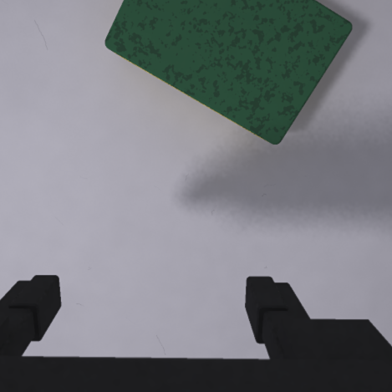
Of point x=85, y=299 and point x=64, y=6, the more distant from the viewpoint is point x=85, y=299.
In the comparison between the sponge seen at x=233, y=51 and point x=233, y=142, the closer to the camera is the sponge seen at x=233, y=51.
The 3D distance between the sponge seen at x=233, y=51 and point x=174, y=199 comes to 9.1 centimetres.
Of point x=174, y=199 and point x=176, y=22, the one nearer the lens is point x=176, y=22.
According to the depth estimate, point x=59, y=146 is 20.7 centimetres from the camera.
